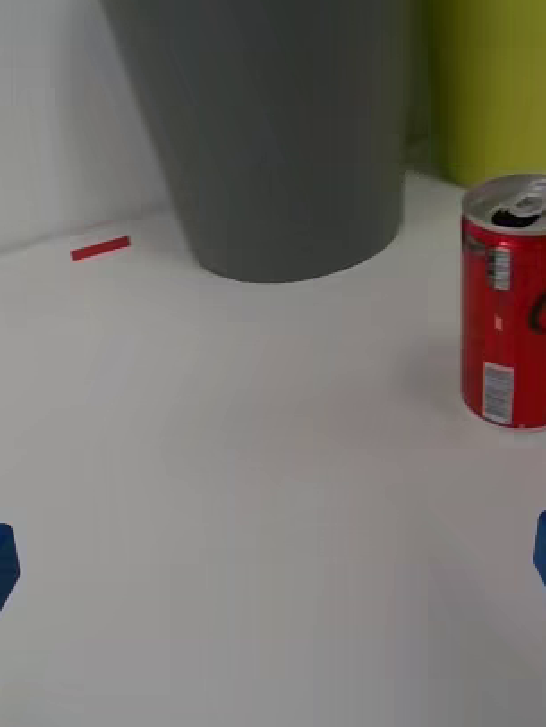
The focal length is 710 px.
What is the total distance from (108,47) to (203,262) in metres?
0.17

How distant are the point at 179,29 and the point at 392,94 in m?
0.13

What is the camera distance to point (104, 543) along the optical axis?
11.78 inches

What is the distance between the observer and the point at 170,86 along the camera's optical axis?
387mm

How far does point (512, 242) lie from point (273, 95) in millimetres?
177

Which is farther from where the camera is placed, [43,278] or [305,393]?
[43,278]

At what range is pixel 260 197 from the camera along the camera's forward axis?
41.8 centimetres

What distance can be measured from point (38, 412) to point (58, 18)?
28.3cm

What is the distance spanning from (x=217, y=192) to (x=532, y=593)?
0.28 meters

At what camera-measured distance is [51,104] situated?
0.51 m

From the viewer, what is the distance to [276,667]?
0.790 ft

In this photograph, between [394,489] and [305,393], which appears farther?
[305,393]

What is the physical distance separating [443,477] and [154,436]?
142mm

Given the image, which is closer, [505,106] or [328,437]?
[328,437]

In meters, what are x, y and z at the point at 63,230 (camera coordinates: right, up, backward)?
(-0.169, 0.108, -0.566)

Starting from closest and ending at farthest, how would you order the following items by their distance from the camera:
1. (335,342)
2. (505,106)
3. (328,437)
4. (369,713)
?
(369,713)
(328,437)
(335,342)
(505,106)

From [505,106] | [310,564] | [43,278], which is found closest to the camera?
[310,564]

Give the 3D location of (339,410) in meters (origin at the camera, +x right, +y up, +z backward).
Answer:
(0.032, -0.023, -0.345)

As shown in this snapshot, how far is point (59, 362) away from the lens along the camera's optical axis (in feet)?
1.39

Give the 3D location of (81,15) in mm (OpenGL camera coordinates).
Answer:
(-134, 243, -482)

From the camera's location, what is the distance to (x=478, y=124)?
0.48 meters

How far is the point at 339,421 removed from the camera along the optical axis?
338 millimetres

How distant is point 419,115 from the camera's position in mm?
597
